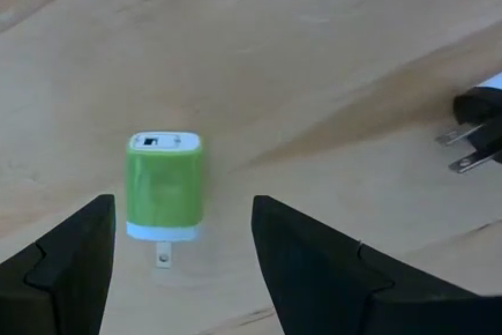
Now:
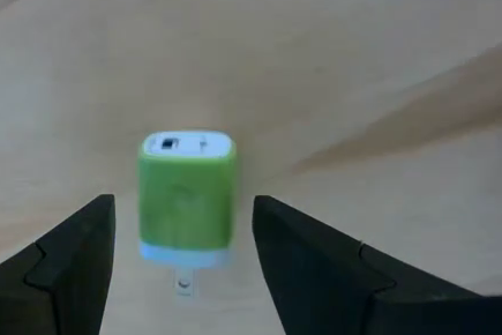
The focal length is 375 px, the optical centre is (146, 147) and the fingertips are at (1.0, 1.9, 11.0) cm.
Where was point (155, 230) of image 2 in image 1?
[138, 211]
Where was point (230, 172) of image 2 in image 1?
[200, 163]
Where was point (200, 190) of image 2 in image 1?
[176, 178]
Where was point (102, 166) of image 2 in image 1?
[93, 159]
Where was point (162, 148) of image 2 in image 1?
[144, 144]
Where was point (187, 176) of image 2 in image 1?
[166, 167]
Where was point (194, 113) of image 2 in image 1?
[169, 115]
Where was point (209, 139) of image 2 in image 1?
[182, 137]
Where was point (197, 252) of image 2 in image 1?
[174, 228]
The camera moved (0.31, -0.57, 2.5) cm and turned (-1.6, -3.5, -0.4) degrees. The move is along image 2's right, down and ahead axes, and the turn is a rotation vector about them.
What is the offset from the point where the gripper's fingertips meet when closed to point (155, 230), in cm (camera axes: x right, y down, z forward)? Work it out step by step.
Same point in image 1: (138, 211)
Lens distortion: small
Without the rotation = (138, 211) rotated by (1.6, 3.5, 0.4) degrees = (160, 200)
Shift in y = 200 − 230 = -30 px
Pixels from centre = 200 − 147 = 53 px
Depth = (focal length × move down − pixels from centre × move ahead) ÷ shift = (375 × (-0.57) − 53 × 2.5) ÷ (-30) = (-213.75 − 132.5) ÷ (-30) = -346.25 ÷ (-30) = 11.5 cm
Right of the camera = (x − centre x) × depth ÷ focal length = (155 − 146) × 11.5 ÷ 375 = 0.3 cm
Down from the camera = (y − centre y) × depth ÷ focal length = (230 − 147) × 11.5 ÷ 375 = 2.5 cm
Offset = (right, down, depth) − fingertips = (0.3, 2.5, 11.5) − (1.0, 1.9, 11.0) = (-0.7, 0.6, 0.5) cm
Between the fingers? yes
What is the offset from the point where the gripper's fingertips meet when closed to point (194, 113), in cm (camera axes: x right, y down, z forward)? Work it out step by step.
Same point in image 1: (169, 115)
Lens distortion: small
Without the rotation = (169, 115) rotated by (1.6, 3.5, 0.4) degrees = (192, 104)
Shift in y = 104 − 113 = -9 px, too small to triangulate
Depth by eye ≈ 12.6 cm
Right of the camera = (x − centre x) × depth ÷ focal length = (194 − 146) × 12.6 ÷ 375 = 1.6 cm
Down from the camera = (y − centre y) × depth ÷ focal length = (113 − 147) × 12.6 ÷ 375 = -1.1 cm
Offset = (right, down, depth) − fingertips = (1.6, -1.1, 12.6) − (1.0, 1.9, 11.0) = (0.6, -3.0, 1.6) cm
Between the fingers? no
